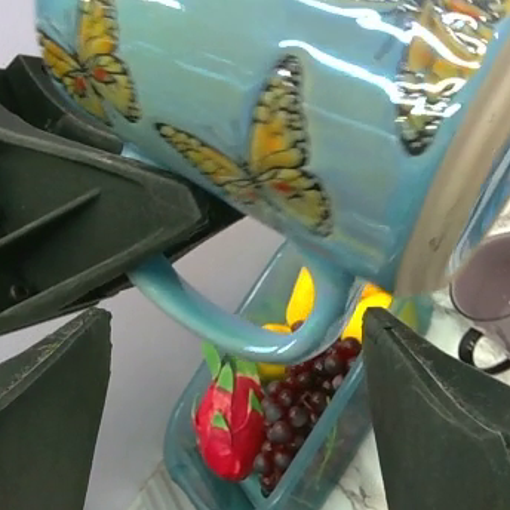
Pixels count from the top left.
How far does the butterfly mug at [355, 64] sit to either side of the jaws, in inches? 0.9 in right
